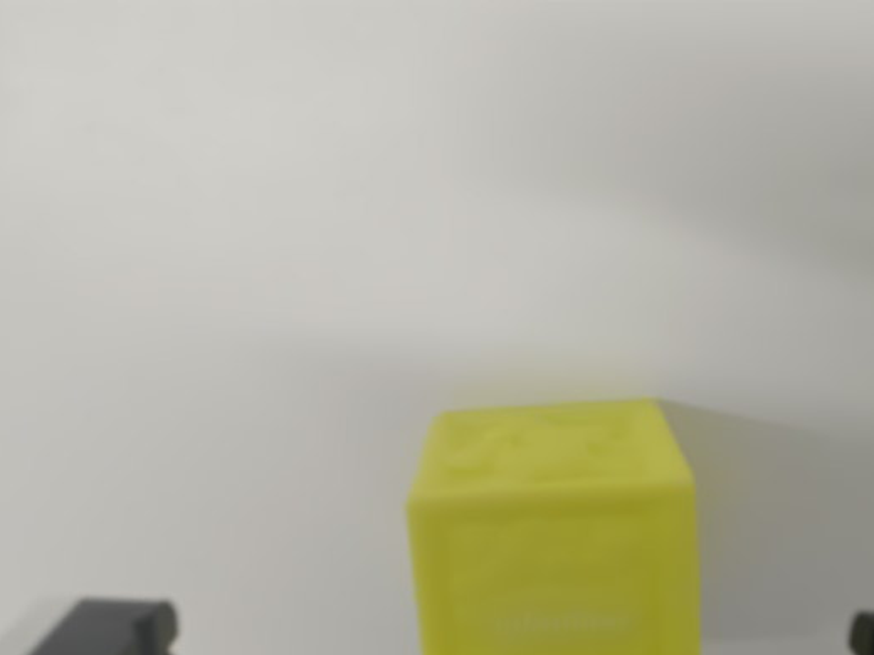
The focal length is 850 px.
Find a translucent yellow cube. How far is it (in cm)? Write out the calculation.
Location: (553, 553)
Edge pixels: (416, 583), (696, 566)
Apparent span = √((696 - 416)² + (583 - 566)²) = 281 px
Real span ≈ 5.2 cm
Depth = focal length × real span / apparent span = 850 × 5.2 / 281 = 15.7 cm
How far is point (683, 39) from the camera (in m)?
0.182
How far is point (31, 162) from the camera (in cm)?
19.0
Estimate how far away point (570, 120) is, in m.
0.187
